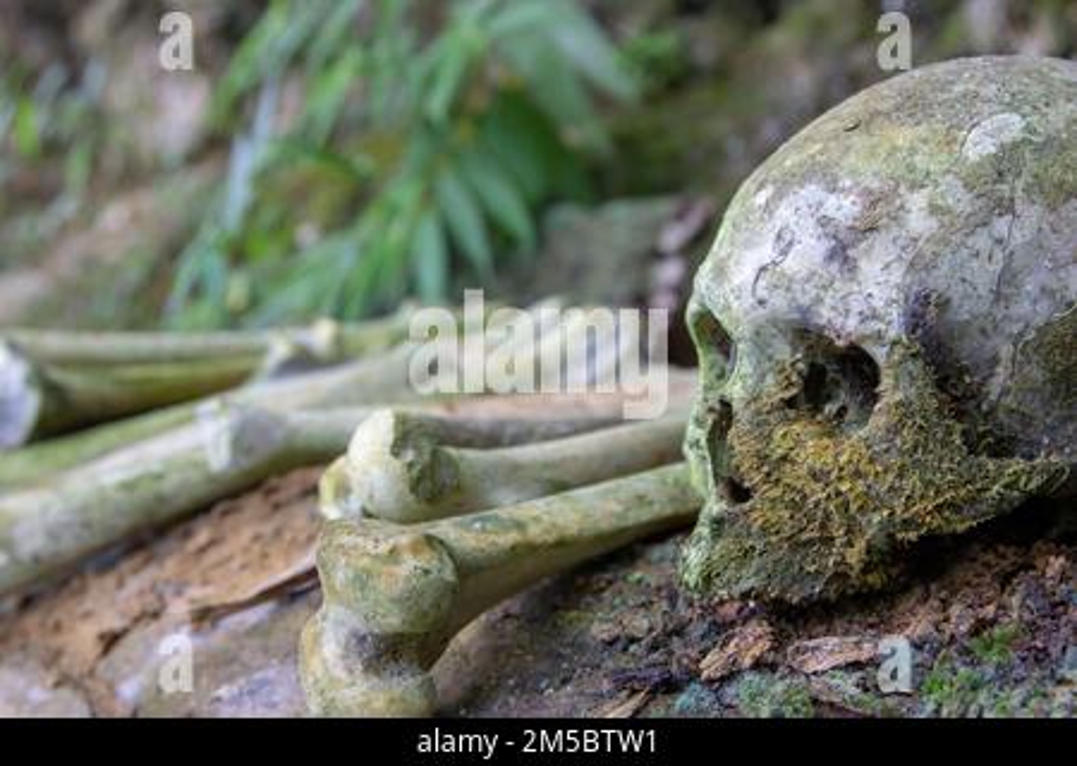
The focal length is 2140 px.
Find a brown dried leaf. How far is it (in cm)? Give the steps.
Pixel: (738, 649)
Opposite edges: (700, 676), (769, 628)
Apparent size = √((769 − 700)² + (676 − 628)²) = 84 px
Physical size ≈ 2.8 cm
Depth = focal length × physical size / apparent size = 2140 × 2.8 / 84 = 71.3 cm
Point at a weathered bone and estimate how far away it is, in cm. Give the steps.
Pixel: (453, 585)
Opposite edges: (300, 661), (683, 470)
Apparent size = √((683 − 300)² + (661 − 470)²) = 428 px
Physical size ≈ 14.4 cm
Depth = focal length × physical size / apparent size = 2140 × 14.4 / 428 = 72.0 cm
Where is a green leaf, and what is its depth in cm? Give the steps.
Pixel: (465, 221)
Opposite edges: (441, 168), (489, 276)
Apparent size = √((489 − 441)² + (276 − 168)²) = 118 px
Physical size ≈ 8.4 cm
Depth = focal length × physical size / apparent size = 2140 × 8.4 / 118 = 152.3 cm
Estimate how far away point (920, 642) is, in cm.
69.7
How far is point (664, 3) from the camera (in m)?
1.738
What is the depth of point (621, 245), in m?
1.512
